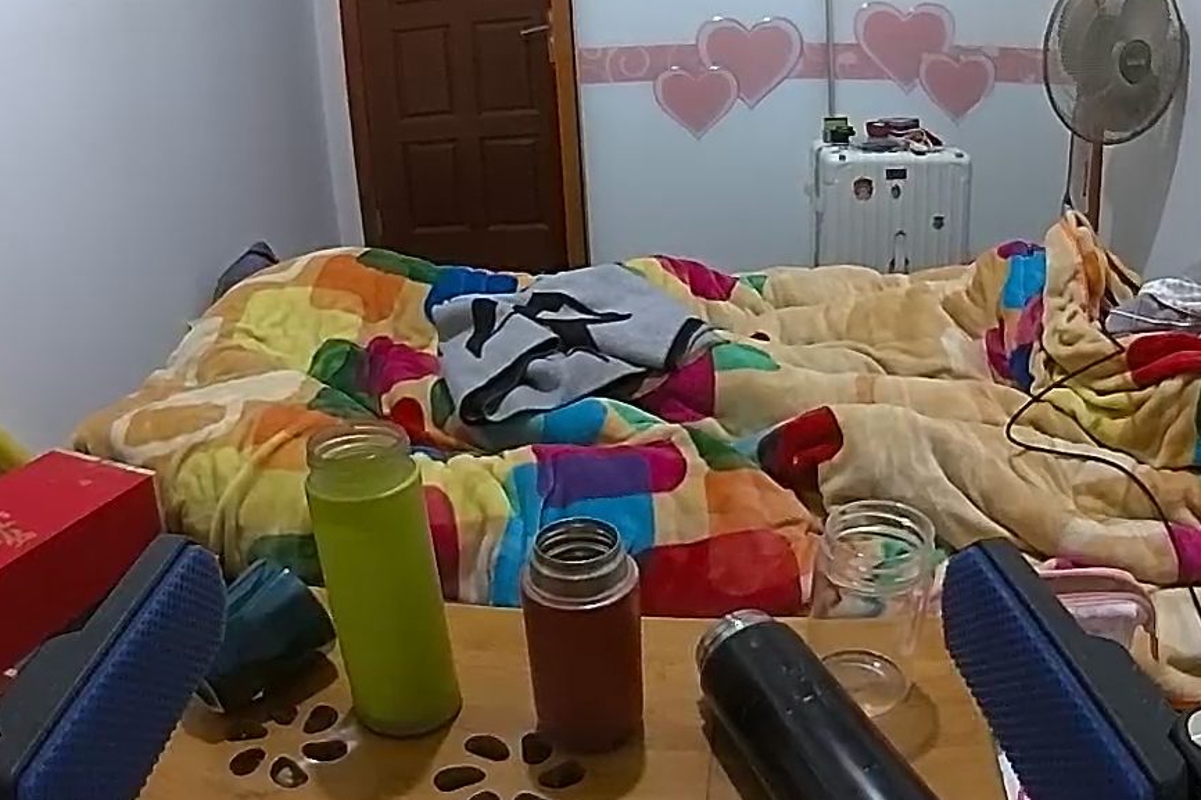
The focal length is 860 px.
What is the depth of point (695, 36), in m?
2.29
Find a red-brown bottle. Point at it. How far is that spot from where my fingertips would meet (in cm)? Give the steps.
Where the fingertips would meet: at (584, 545), depth ≈ 12.9 cm
Red-brown bottle: at (585, 634), depth ≈ 40.2 cm
Forward = object depth - fingertip depth = 40.2 - 12.9 = 27.3 cm
Right of the fingertips ≈ 0.3 cm
Down from the fingertips ≈ 12.4 cm
Straight-line distance = √(forward² + right² + down²) = √(27.3² + 0.3² + 12.4²) = 30.0 cm
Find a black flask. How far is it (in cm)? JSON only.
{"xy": [839, 775], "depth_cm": 33.2}
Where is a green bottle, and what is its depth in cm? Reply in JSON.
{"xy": [382, 581], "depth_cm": 41.4}
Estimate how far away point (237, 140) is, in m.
2.51
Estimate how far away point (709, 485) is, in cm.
77.9
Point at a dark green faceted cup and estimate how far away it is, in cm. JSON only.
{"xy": [271, 630], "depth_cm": 46.3}
